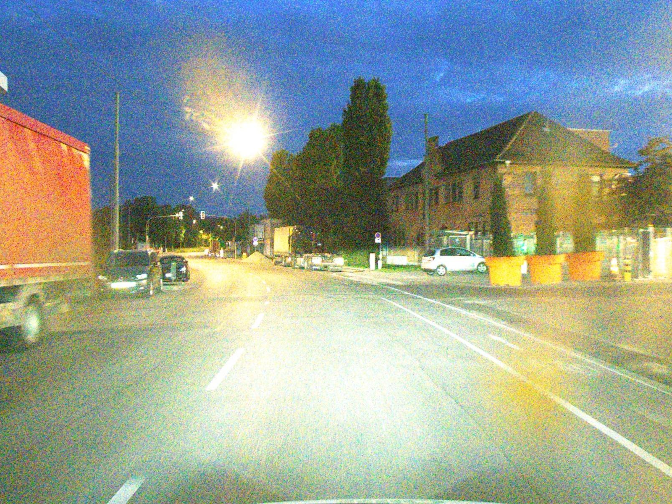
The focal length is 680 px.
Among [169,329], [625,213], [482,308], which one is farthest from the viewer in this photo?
[625,213]

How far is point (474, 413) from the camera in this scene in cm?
641

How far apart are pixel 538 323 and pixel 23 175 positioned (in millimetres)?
10279

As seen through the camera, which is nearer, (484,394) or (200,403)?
(200,403)

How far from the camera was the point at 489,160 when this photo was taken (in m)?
44.2

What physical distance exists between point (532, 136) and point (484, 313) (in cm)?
3251

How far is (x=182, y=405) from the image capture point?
679cm

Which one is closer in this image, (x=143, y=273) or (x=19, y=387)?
(x=19, y=387)

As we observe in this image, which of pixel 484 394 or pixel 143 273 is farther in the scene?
pixel 143 273

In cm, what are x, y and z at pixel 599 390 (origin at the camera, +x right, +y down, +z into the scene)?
(300, 150, 764)

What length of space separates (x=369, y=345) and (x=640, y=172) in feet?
119

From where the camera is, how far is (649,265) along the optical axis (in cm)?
2881

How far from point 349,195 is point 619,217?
98.9 feet

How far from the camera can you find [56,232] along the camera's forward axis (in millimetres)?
11973

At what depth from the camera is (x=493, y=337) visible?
40.6 feet

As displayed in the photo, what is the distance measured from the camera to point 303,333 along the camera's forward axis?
41.5 ft

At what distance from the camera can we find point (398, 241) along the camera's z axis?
62.6 m

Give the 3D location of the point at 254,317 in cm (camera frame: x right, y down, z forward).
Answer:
(-191, 146, 1598)

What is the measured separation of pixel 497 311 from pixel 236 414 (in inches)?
472

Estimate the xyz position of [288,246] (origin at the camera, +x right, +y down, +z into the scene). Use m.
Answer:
(-4.39, -0.50, 63.10)

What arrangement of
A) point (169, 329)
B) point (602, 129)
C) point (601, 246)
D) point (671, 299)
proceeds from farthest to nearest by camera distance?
point (602, 129) > point (601, 246) > point (671, 299) > point (169, 329)

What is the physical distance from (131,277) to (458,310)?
36.9 feet

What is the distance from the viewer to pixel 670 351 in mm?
10212
